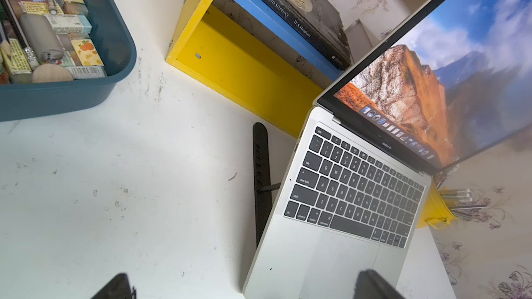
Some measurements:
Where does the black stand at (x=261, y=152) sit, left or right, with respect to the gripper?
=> right
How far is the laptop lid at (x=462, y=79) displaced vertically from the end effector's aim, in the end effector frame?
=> up: 1.8 centimeters
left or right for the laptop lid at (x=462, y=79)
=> right
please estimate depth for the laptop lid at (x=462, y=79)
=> around 26.6 centimeters
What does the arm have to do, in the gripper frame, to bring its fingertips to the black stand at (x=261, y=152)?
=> right: 2.1 centimeters / down: 11.8 centimeters / forward: 29.5 centimeters
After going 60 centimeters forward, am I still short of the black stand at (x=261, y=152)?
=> no
